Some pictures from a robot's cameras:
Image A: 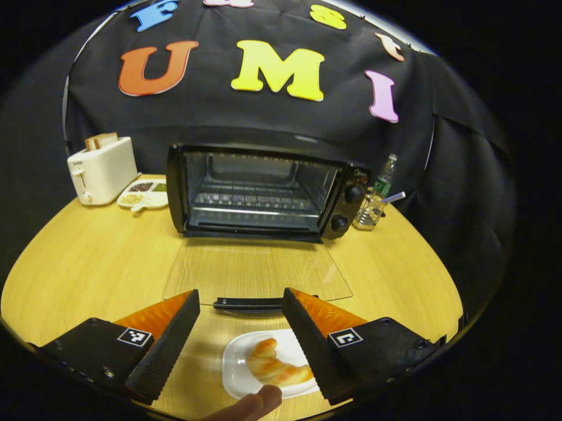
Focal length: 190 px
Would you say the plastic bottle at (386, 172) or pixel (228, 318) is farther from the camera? plastic bottle at (386, 172)
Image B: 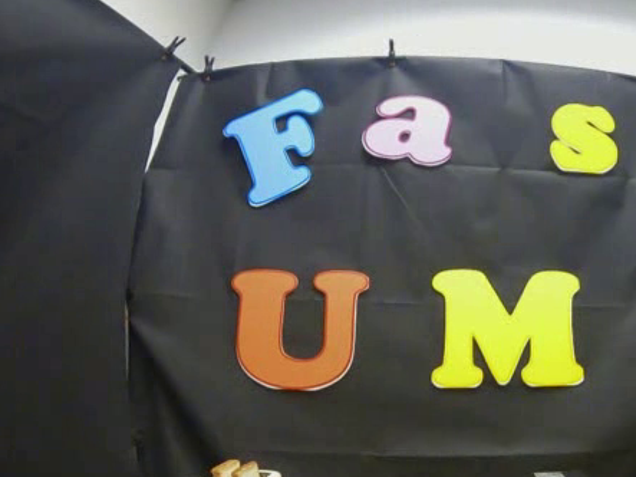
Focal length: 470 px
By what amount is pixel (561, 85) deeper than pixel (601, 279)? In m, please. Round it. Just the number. 0.25
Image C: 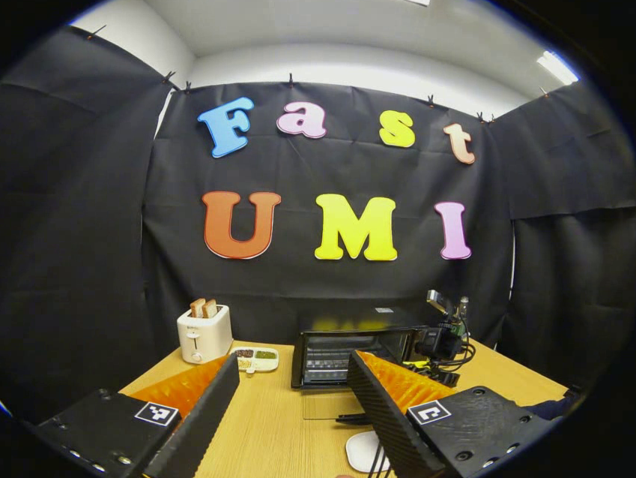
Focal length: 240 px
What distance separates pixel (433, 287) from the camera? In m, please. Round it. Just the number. 0.90
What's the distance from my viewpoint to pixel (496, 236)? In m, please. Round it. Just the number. 0.89
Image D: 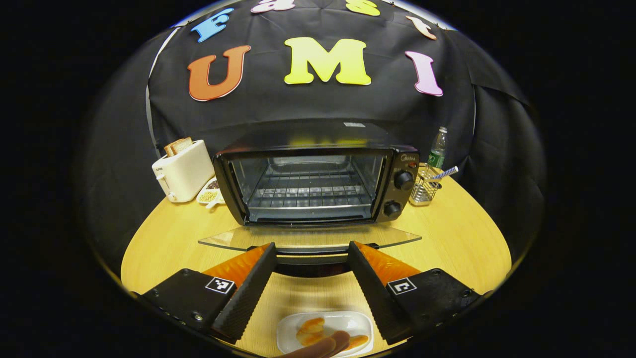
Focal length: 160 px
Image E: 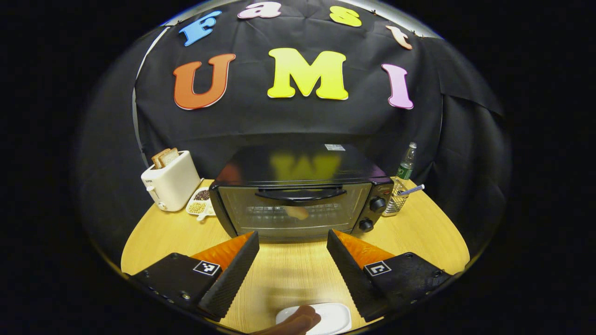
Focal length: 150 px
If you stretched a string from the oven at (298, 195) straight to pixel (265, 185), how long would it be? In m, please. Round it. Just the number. 0.05
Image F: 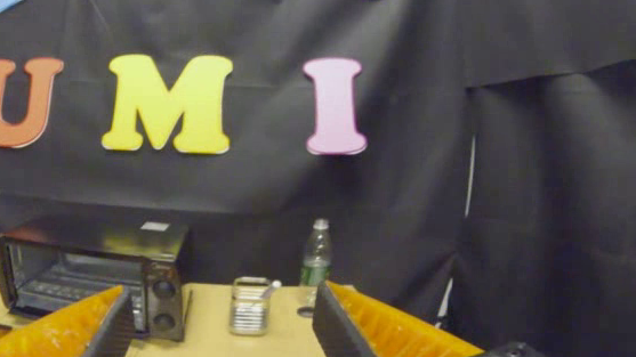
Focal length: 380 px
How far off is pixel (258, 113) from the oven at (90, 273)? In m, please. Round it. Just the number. 0.65
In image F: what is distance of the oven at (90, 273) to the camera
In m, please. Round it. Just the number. 0.68
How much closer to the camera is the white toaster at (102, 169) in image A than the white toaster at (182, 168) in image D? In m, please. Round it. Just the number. 0.06
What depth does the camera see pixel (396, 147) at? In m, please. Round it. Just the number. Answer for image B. 1.13
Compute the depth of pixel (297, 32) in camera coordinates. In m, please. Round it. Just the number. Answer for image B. 1.56
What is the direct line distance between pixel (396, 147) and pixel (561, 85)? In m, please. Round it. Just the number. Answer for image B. 0.53
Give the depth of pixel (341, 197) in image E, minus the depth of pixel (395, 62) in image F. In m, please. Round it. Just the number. -0.85
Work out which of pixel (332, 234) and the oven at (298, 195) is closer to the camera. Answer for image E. pixel (332, 234)
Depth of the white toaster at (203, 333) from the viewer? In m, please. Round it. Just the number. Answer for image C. 0.51
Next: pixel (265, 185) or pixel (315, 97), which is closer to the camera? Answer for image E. pixel (265, 185)
